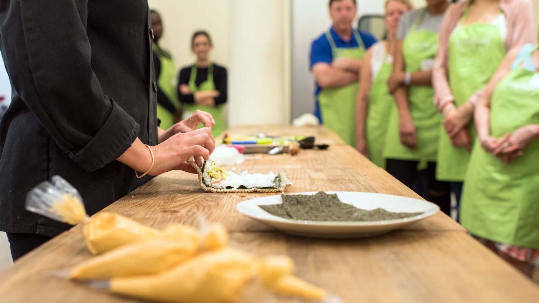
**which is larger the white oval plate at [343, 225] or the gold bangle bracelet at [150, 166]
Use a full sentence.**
Between the white oval plate at [343, 225] and the gold bangle bracelet at [150, 166], the physically larger object is the white oval plate.

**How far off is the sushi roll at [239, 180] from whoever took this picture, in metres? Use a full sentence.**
From the lens, the sushi roll at [239, 180] is about 1.69 meters away.

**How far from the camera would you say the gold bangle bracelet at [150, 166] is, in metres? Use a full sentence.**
The distance between the lens and the gold bangle bracelet at [150, 166] is 1.58 meters.

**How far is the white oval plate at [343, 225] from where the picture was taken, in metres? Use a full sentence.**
Measured from the camera, the white oval plate at [343, 225] is 1.18 meters away.

